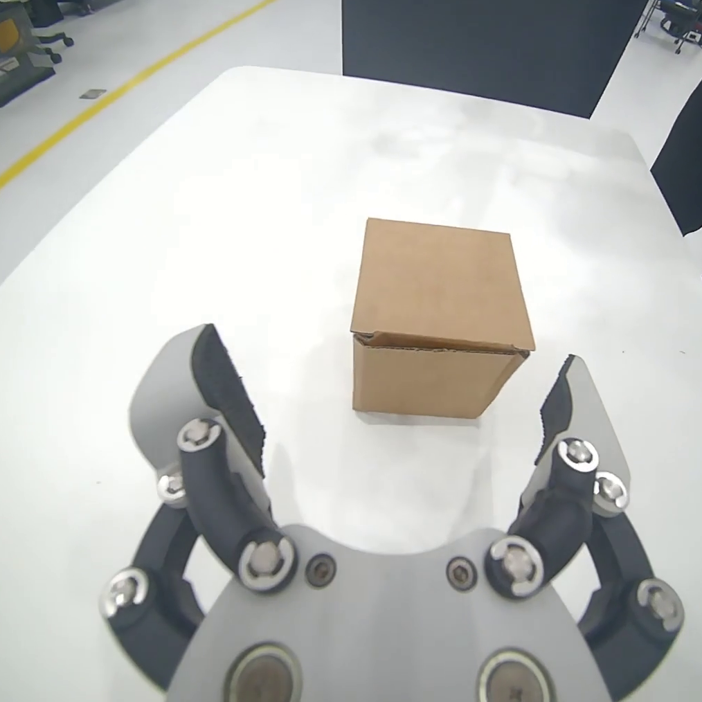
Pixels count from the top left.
the small brown cube-shaped carton physical width (cm): 8.1
